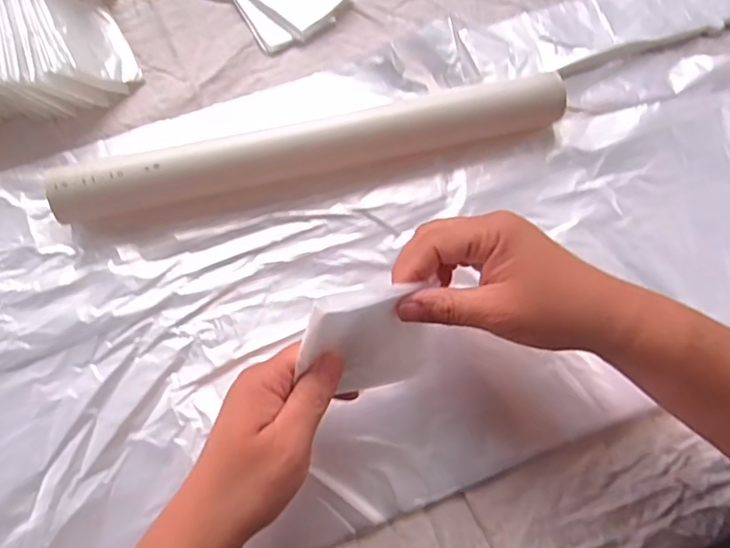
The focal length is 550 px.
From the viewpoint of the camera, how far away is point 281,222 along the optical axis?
381 millimetres

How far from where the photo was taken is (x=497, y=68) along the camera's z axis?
0.427 metres

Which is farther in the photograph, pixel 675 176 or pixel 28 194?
pixel 675 176

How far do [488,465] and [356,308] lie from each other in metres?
0.152

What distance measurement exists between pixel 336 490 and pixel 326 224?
0.171m

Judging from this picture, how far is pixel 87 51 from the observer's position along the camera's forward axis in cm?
38.4

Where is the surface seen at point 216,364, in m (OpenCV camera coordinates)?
(-0.097, 0.057, 0.348)

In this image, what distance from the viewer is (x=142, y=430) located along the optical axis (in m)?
0.335

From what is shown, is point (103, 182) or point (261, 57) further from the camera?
point (261, 57)

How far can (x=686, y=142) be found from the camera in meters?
0.419

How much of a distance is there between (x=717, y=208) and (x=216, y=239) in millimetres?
352

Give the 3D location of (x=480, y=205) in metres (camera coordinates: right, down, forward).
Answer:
(0.080, -0.050, 0.395)

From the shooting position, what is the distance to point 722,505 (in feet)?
1.192

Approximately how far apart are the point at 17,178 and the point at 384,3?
1.065 ft

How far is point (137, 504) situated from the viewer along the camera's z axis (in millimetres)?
322

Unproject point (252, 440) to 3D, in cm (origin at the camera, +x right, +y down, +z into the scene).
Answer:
(-5.4, 7.7, 25.7)

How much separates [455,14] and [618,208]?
204 mm

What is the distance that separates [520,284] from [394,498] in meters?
0.152

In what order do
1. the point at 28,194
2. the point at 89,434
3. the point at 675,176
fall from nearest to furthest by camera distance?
1. the point at 89,434
2. the point at 28,194
3. the point at 675,176

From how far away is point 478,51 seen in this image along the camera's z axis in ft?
1.410

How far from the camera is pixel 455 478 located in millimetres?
347

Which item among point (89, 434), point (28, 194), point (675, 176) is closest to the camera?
point (89, 434)

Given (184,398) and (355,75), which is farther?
(355,75)
